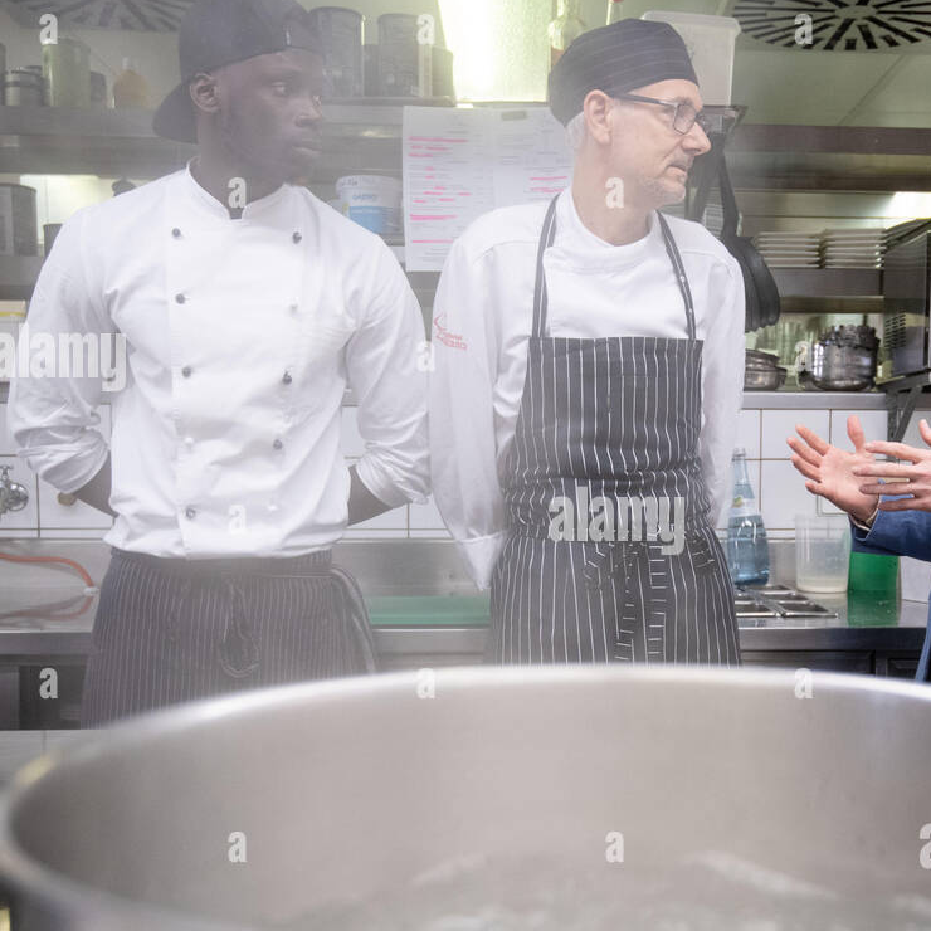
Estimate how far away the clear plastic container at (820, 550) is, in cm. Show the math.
Edge pixels: (823, 515), (823, 595)
Real size ~ 15.6 cm
Apparent size = 595 - 515 = 80 px
Focal length ~ 1170 px
Distance = focal length * real size / apparent size = 1170 * 15.6 / 80 = 228.2 cm
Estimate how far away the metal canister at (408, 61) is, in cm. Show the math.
Edge pixels: (402, 13), (402, 99)
Real size ~ 13.9 cm
Apparent size = 99 - 13 = 86 px
Distance = focal length * real size / apparent size = 1170 * 13.9 / 86 = 189.1 cm
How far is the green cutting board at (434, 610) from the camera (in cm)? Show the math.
Edge pixels: (368, 613), (488, 608)
Real size ~ 20.6 cm
Apparent size = sqrt((488 - 368)**2 + (613 - 608)**2) = 120 px
Distance = focal length * real size / apparent size = 1170 * 20.6 / 120 = 200.8 cm
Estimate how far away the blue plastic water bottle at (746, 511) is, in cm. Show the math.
Edge pixels: (736, 451), (753, 586)
Real size ~ 26.6 cm
Apparent size = sqrt((753 - 736)**2 + (586 - 451)**2) = 136 px
Distance = focal length * real size / apparent size = 1170 * 26.6 / 136 = 228.8 cm
